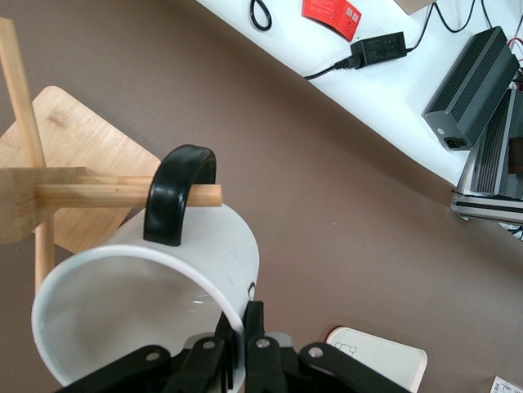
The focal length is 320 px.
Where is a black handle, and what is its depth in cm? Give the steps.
Location: (189, 165)
Opposite edges: (149, 240), (202, 147)
Span in the image = sqrt((202 - 149)**2 + (240 - 147)**2) = 107 px
Physical span ~ 4.9 cm
Distance = focal length * physical span / span in the image = 320 * 4.9 / 107 = 14.7 cm
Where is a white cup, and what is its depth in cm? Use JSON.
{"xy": [129, 294], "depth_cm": 18.5}
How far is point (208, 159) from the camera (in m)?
0.15
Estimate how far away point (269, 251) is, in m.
0.53
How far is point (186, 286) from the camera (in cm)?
21.8
